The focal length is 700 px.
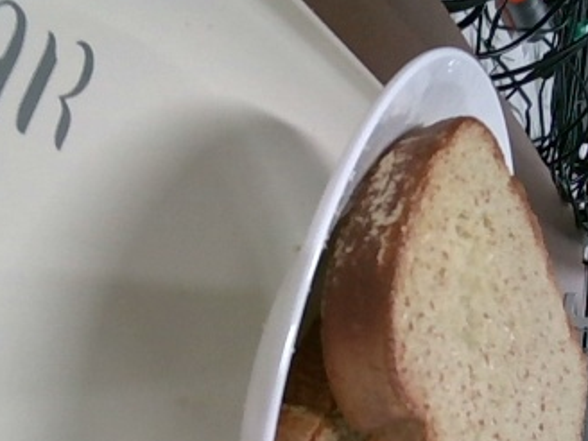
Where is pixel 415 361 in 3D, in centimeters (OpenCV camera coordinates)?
(2.6, 3.1, 14.8)

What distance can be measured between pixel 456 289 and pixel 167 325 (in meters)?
0.091

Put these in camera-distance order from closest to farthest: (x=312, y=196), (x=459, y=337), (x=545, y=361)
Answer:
1. (x=459, y=337)
2. (x=545, y=361)
3. (x=312, y=196)

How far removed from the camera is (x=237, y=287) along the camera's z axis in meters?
0.246

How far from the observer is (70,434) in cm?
17.7

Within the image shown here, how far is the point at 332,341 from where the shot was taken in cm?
15.0

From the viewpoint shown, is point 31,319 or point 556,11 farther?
point 556,11

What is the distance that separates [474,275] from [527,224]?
0.046 meters

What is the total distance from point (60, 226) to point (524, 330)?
0.133 m

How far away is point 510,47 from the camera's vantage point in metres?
0.626

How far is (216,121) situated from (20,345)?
103 mm

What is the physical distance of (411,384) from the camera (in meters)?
0.146

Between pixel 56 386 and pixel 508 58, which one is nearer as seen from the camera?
pixel 56 386

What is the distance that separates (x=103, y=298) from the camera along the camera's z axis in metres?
0.189

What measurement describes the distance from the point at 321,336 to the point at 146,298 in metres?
0.072

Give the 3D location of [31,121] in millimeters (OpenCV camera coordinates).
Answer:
(-63, -23, 170)

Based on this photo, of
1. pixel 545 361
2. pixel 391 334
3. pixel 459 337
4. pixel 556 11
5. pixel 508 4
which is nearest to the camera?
pixel 391 334

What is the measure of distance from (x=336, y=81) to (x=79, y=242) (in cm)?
16.9

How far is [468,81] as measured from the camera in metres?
0.209

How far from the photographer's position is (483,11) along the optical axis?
1.868ft

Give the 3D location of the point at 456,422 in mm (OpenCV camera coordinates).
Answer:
(38, 47, 159)

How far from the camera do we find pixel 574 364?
23.4cm
